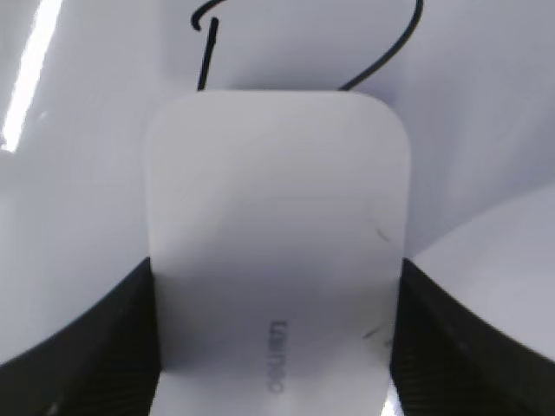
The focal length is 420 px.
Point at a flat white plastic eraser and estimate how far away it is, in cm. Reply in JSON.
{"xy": [276, 251], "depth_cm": 10.4}
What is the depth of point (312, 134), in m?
0.10
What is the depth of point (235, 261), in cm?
10.4
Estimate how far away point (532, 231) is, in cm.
13.8
